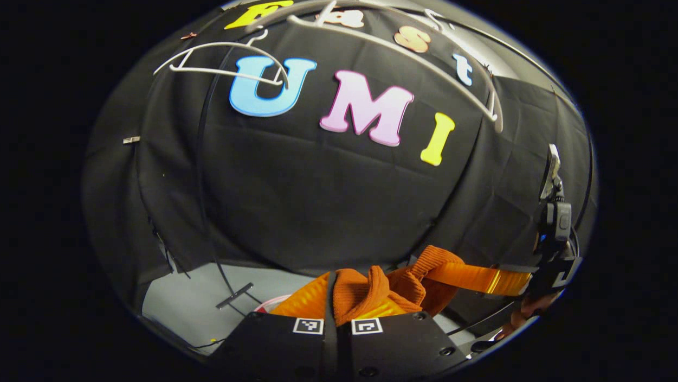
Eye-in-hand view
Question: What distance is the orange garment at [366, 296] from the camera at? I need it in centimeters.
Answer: 9.2 centimeters.

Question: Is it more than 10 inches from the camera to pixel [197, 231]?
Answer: Yep.

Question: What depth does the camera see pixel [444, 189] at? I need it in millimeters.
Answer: 878 millimeters.

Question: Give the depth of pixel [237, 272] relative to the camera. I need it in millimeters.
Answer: 861 millimeters.

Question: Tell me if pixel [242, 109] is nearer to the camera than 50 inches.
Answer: Yep.

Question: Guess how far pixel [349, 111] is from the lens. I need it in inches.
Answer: 24.0 inches.

